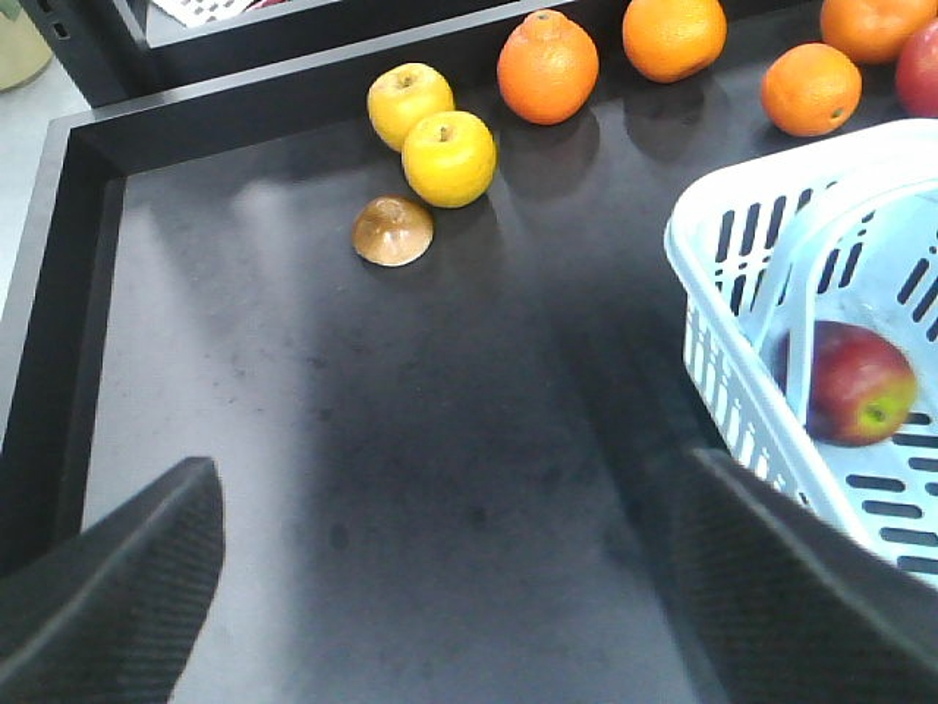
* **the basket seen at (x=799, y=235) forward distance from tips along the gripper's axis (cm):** 19
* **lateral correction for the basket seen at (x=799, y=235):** right
